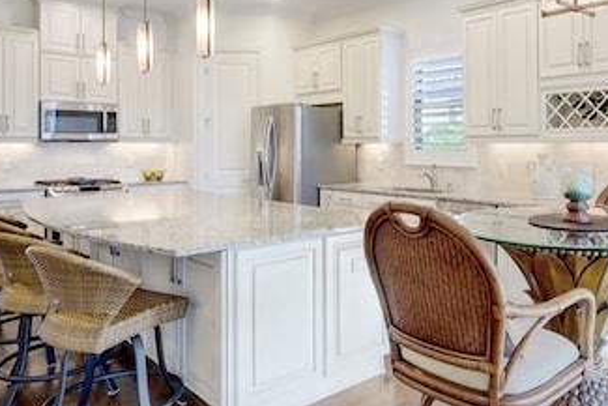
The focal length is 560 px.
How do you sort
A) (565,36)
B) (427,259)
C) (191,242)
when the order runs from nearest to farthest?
1. (427,259)
2. (191,242)
3. (565,36)

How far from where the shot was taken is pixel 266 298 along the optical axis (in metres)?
2.74

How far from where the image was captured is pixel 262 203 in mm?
3954

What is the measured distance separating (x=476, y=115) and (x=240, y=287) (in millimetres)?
2609

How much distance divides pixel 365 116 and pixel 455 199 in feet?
5.13

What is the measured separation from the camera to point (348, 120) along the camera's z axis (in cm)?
576

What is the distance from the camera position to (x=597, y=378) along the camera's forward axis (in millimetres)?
1854

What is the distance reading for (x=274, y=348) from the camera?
280 cm

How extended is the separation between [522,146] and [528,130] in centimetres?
42

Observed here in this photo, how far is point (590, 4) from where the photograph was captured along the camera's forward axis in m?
1.70

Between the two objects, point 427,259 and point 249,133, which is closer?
point 427,259

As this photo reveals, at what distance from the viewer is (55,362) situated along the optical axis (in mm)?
3753

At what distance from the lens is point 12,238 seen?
2.84 metres

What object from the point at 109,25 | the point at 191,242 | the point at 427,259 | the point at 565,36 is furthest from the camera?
the point at 109,25

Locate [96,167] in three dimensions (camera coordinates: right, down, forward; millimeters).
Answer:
(-2235, -435, 6872)

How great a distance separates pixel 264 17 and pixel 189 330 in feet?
14.6

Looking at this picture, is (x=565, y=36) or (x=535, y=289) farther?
(x=565, y=36)

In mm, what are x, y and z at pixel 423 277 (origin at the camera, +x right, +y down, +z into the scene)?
(309, 190, 1422)

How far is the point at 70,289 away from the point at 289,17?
4.84 m

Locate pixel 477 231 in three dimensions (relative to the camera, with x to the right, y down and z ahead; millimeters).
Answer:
(572, 93, 1782)

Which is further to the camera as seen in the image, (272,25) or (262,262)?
(272,25)

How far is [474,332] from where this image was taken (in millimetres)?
1359

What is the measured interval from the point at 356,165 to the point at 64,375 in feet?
13.2
